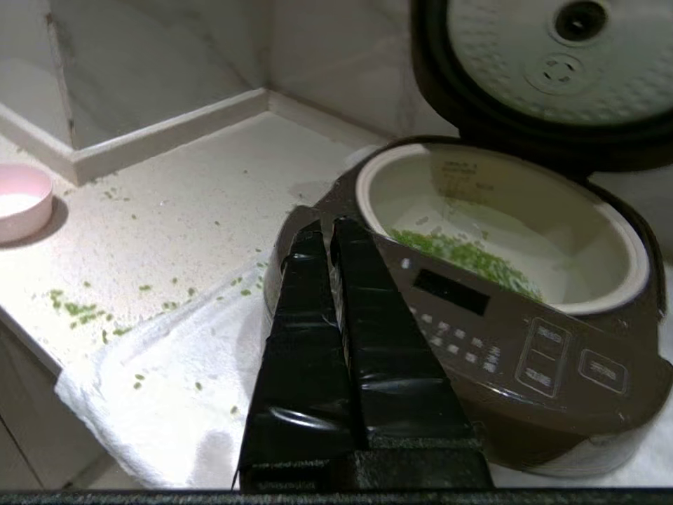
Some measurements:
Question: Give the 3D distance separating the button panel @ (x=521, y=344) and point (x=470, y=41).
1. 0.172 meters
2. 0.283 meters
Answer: 2

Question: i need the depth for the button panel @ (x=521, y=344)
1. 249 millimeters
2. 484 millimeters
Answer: 1

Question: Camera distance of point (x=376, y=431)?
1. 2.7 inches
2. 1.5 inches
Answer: 1

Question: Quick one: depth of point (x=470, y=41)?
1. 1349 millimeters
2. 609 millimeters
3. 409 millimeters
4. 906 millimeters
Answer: 3

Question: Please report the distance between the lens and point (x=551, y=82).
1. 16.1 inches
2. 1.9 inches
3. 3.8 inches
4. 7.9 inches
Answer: 1

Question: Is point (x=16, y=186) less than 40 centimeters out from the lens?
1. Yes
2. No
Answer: 2

